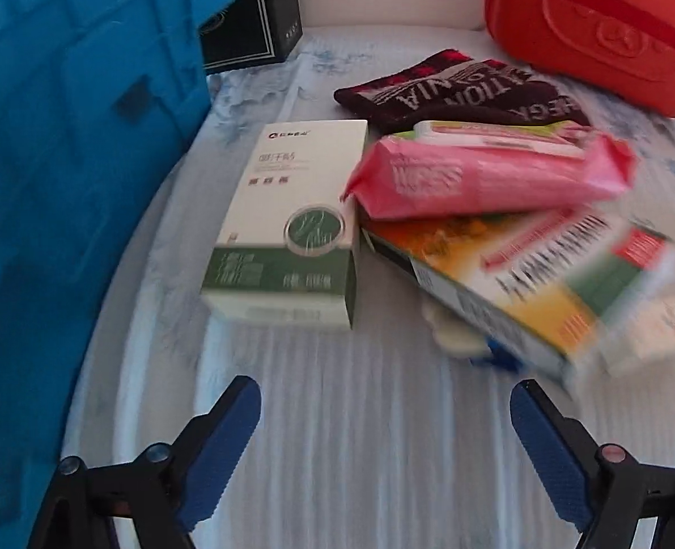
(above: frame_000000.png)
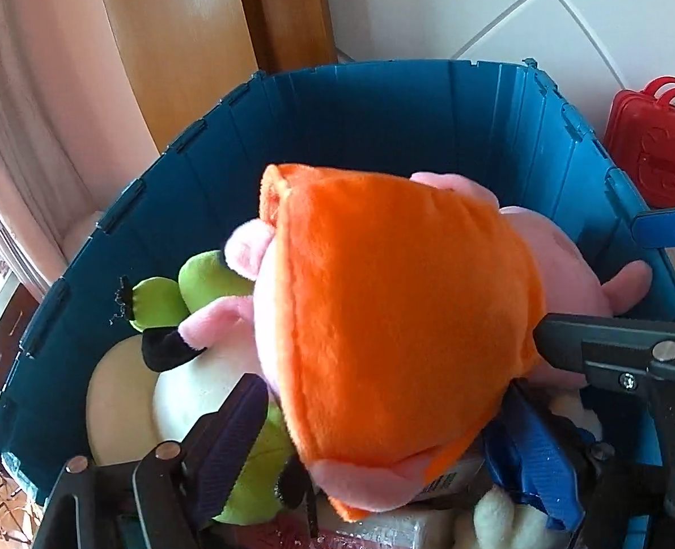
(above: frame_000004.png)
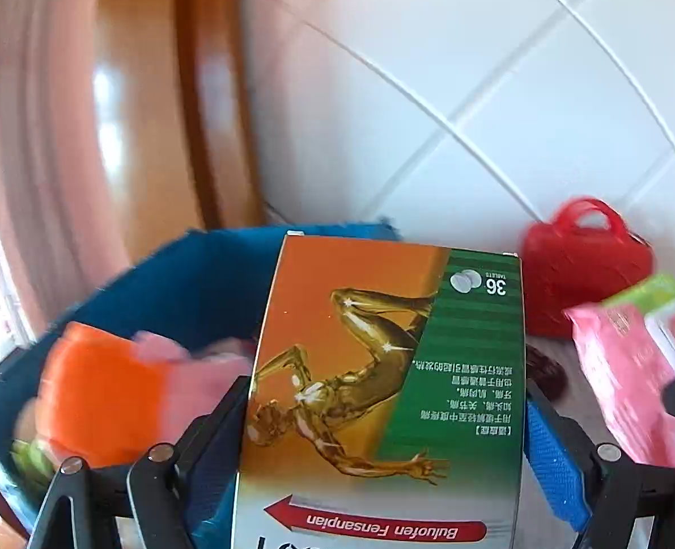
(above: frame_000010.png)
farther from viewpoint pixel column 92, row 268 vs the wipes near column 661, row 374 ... pixel column 92, row 268
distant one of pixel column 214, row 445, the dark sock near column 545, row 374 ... the dark sock near column 545, row 374
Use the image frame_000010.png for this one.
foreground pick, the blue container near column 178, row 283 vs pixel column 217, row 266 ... the blue container near column 178, row 283
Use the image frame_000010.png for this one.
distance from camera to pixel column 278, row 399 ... 11 centimeters
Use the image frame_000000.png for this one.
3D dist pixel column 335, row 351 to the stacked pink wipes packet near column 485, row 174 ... 12 centimeters
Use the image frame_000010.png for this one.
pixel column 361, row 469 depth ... 10 centimeters
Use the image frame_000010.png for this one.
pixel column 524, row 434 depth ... 9 centimeters
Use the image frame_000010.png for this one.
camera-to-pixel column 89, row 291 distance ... 117 centimeters
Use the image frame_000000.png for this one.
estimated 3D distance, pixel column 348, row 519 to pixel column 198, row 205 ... 23 centimeters
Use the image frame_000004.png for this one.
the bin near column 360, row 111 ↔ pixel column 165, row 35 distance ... 40 centimeters
